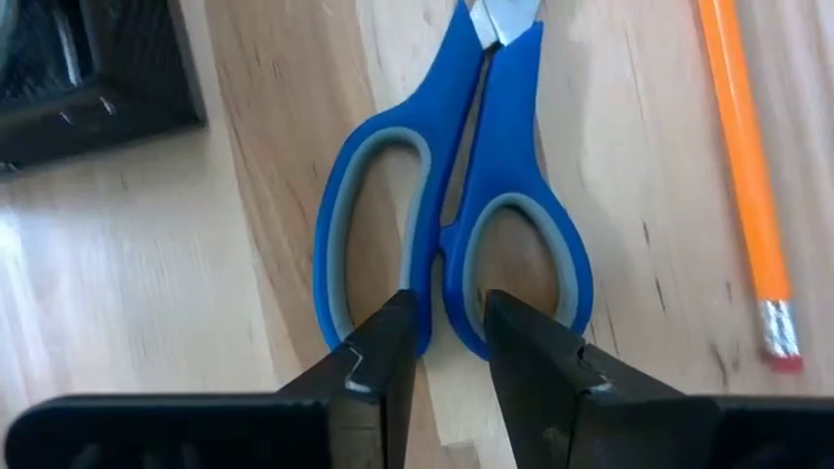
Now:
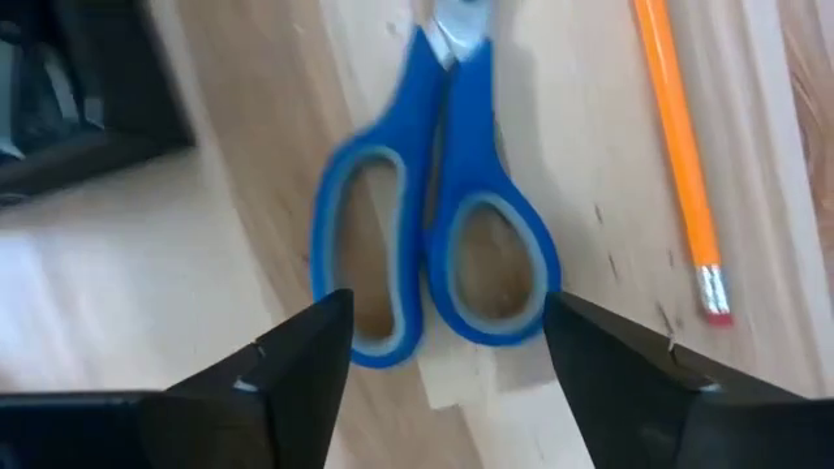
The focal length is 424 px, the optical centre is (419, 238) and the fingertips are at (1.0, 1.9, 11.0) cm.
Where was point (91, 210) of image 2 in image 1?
[86, 189]
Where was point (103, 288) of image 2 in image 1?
[88, 279]
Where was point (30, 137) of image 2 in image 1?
[28, 89]
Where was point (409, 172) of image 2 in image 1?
[434, 160]
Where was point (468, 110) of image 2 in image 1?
[507, 100]
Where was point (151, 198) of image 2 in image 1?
[152, 180]
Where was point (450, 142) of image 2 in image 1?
[483, 134]
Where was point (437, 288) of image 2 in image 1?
[452, 297]
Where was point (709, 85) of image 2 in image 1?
[779, 99]
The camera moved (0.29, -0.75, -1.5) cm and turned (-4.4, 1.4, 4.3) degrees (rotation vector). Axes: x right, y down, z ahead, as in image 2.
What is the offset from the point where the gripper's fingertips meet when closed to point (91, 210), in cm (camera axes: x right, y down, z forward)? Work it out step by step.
Same point in image 1: (86, 189)
Lens distortion: small
With the camera's turn undone = (86, 189) rotated by (4.4, -1.4, -4.3) degrees = (61, 181)
Shift in x = 61 - 91 = -30 px
Pixels from centre = 61 - 419 = -358 px
Depth = (focal length · move right - pixels from centre · move ahead) / shift = (424 · 0.29 - (-358) · (-1.5)) / (-30) = (122.96 - 537) / (-30) = -414.04 / (-30) = 13.8 cm
Right of the camera = (x - centre x) · depth / focal length = (91 - 419) · 13.8 / 424 = -10.7 cm
Down from the camera = (y - centre y) · depth / focal length = (210 - 238) · 13.8 / 424 = -0.9 cm
From the fingertips = (right, down, depth) - fingertips = (-10.7, -0.9, 13.8) - (1.0, 1.9, 11.0) = (-11.7, -2.8, 2.8) cm
Would closing now pinch that exact spot? no
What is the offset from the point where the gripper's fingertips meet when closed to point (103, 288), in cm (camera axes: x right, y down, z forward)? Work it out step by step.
Same point in image 1: (88, 279)
Lens distortion: small
With the camera's turn undone = (88, 279) rotated by (4.4, -1.4, -4.3) degrees = (76, 272)
Shift in x = 76 - 103 = -27 px
Pixels from centre = 76 - 419 = -343 px
Depth = (focal length · move right - pixels from centre · move ahead) / shift = (424 · 0.29 - (-343) · (-1.5)) / (-27) = (122.96 - 514.5) / (-27) = -391.54 / (-27) = 14.5 cm
Right of the camera ≈ -11.0 cm
Down from the camera ≈ 1.7 cm
From the fingertips = (right, down, depth) - fingertips = (-11.0, 1.7, 14.5) - (1.0, 1.9, 11.0) = (-12.0, -0.2, 3.5) cm
Would closing now pinch that exact spot? no
